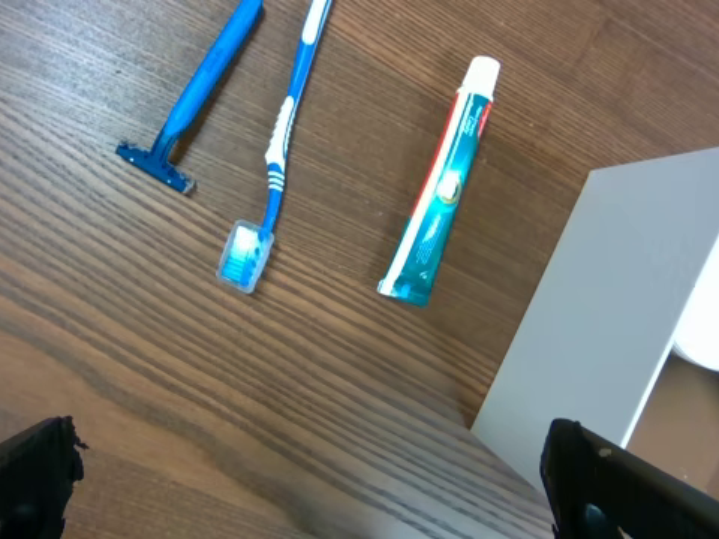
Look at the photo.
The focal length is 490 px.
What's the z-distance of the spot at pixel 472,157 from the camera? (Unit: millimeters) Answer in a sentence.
Measured from the camera, the spot at pixel 472,157 is 283mm away.

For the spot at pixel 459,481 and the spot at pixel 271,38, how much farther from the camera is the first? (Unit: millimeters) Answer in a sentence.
Measured from the camera, the spot at pixel 459,481 sits behind the spot at pixel 271,38 by 47mm.

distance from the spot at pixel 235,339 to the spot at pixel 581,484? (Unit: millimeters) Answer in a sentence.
The estimated distance from the spot at pixel 581,484 to the spot at pixel 235,339 is 219mm.

